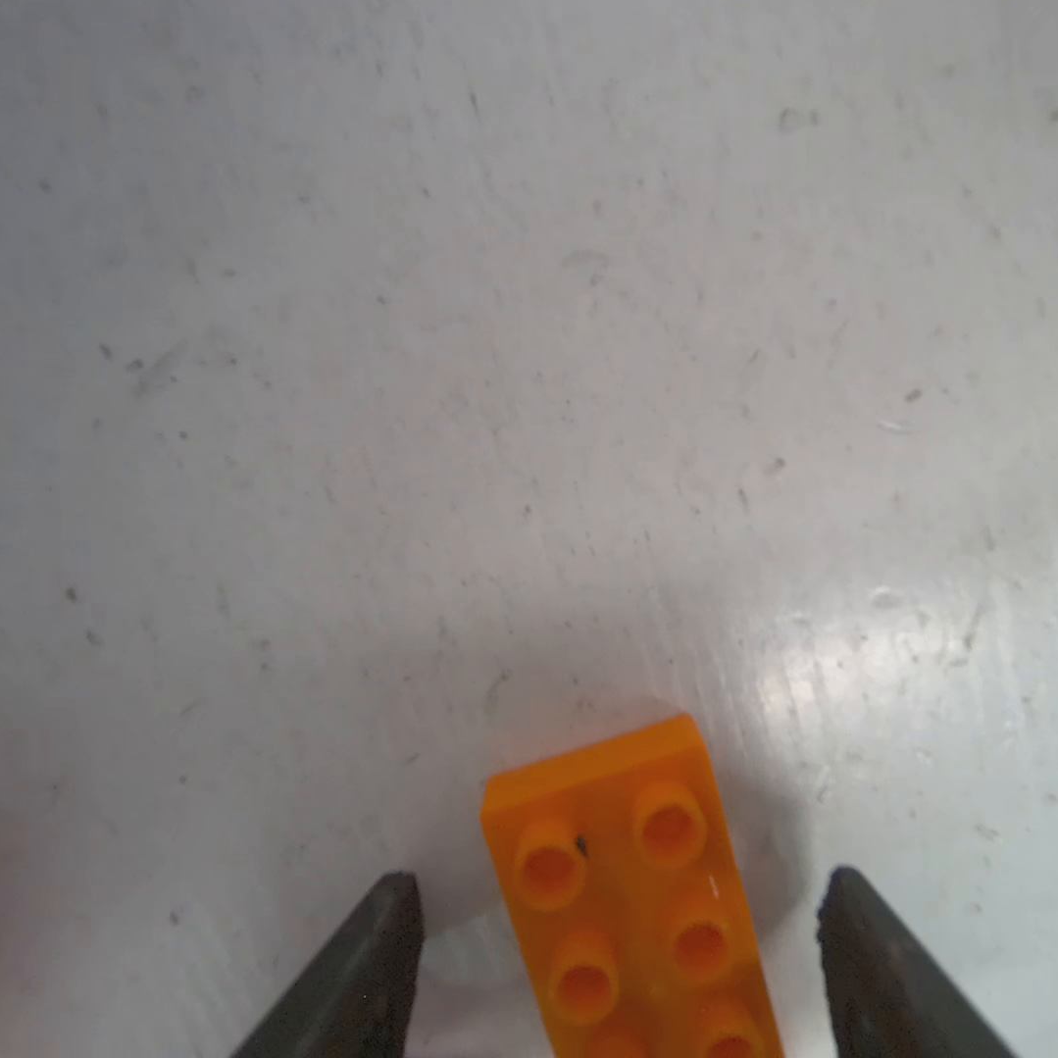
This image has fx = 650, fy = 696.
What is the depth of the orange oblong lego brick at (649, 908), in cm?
8.5
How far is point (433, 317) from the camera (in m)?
0.09
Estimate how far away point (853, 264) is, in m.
0.09
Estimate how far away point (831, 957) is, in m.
0.09
